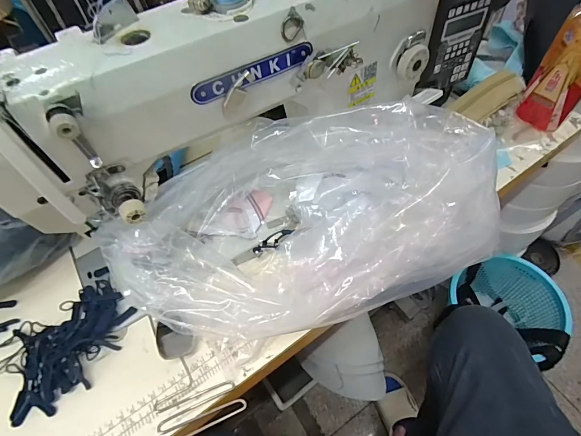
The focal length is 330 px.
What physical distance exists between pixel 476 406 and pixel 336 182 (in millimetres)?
360

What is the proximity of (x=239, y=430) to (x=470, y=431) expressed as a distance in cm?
65.7

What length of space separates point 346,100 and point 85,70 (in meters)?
0.250

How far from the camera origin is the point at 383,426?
866mm

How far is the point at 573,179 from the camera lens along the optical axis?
638mm

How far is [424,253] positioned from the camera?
28.1 cm

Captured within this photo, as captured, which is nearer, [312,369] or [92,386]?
[92,386]

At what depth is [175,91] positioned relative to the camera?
278mm

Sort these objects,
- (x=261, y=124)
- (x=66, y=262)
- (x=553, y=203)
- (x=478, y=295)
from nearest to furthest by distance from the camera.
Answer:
(x=261, y=124) < (x=66, y=262) < (x=553, y=203) < (x=478, y=295)

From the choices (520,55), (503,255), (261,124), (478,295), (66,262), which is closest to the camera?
(261,124)

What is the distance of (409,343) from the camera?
970 mm

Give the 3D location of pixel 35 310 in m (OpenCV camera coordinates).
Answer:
(-0.277, 0.102, 0.382)

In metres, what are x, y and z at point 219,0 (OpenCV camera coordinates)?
(-0.057, -0.180, 0.280)

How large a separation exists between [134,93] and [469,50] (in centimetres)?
39.2

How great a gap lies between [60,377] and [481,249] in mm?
407

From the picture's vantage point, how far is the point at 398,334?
991mm

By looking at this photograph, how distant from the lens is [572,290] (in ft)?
3.208

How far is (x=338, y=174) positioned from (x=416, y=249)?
0.443ft

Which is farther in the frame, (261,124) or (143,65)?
(261,124)

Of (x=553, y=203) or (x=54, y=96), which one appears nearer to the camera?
(x=54, y=96)

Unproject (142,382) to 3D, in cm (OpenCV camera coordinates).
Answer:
(-14.4, 16.0, 33.4)

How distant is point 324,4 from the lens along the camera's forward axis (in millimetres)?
292

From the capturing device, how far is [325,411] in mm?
910
